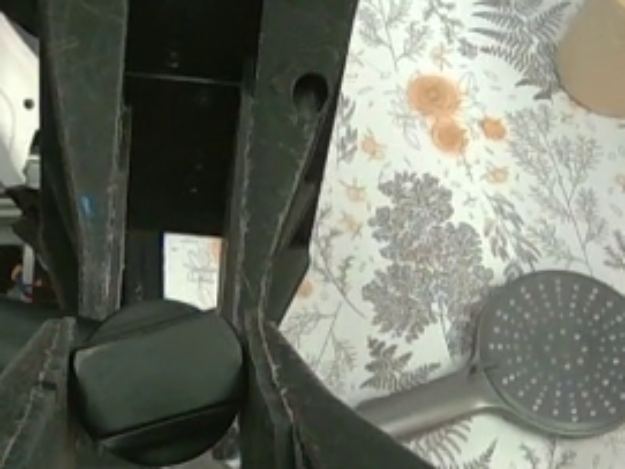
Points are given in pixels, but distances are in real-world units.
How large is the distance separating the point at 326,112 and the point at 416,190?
0.542 metres

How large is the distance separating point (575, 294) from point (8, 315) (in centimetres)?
57.8

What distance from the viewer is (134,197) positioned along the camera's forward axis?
0.244 meters

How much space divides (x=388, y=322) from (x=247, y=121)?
49.8 cm

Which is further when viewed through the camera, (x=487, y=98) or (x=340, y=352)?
(x=487, y=98)

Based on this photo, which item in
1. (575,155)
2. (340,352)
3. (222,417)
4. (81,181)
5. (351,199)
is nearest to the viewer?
(222,417)

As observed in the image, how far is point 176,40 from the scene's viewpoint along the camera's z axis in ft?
0.719

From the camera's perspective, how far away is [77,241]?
0.193 m

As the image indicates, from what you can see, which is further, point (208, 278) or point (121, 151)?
point (208, 278)

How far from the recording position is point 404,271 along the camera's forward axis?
0.704 meters

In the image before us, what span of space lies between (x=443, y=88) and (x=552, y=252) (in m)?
0.166

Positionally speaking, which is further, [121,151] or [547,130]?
[547,130]

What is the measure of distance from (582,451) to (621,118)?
11.48 inches

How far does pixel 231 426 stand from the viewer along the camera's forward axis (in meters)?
0.130

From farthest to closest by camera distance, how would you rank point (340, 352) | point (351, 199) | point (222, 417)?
point (351, 199) > point (340, 352) > point (222, 417)

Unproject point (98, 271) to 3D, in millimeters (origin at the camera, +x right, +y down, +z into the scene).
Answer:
(-46, 8, 189)

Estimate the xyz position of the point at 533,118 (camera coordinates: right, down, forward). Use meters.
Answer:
(0.181, -0.096, 0.788)

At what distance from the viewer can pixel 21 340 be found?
0.494 feet

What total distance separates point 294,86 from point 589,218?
590 mm

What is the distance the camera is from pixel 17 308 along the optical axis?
15.6 cm

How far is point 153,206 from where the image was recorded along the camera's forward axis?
24.6cm

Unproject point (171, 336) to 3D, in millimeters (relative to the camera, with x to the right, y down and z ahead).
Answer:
(-20, 14, 125)

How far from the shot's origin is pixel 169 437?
12.6 cm
